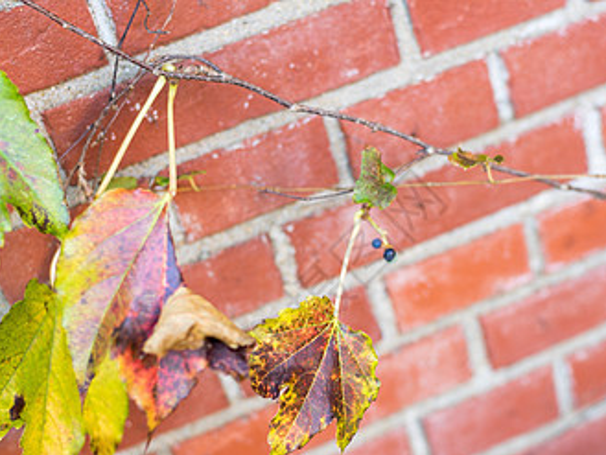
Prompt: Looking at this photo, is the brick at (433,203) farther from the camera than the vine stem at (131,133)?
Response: Yes.

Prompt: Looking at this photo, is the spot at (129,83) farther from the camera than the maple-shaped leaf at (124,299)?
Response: Yes.

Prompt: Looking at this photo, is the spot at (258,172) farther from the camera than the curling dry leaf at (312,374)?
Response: Yes.

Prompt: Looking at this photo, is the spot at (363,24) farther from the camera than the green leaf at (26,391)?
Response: Yes.

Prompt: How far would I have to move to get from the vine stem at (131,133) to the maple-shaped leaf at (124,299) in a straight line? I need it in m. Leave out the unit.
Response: 0.099

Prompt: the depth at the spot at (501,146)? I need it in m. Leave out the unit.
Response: 0.714

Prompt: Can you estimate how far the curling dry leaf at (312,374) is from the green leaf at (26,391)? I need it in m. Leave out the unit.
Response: 0.147

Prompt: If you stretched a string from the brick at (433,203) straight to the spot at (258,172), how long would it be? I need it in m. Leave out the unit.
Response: 0.123

